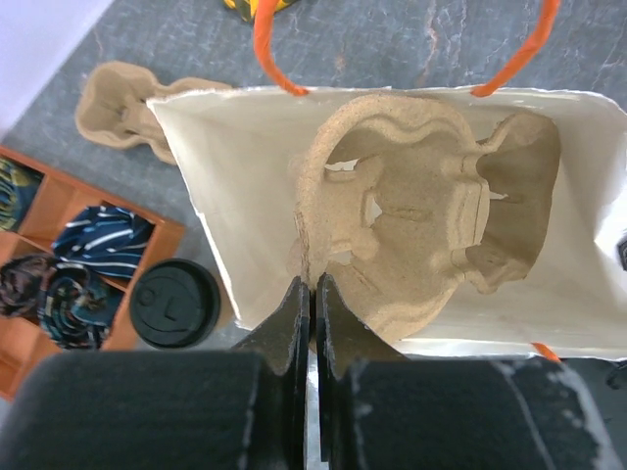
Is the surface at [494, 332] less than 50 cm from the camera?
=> yep
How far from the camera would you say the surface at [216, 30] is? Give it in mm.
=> 505 mm
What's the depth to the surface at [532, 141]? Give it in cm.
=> 21.1 cm
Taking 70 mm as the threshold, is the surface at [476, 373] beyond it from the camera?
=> nope
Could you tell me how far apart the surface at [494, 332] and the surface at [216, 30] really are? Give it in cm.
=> 49.7 cm
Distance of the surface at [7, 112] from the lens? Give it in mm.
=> 538 mm
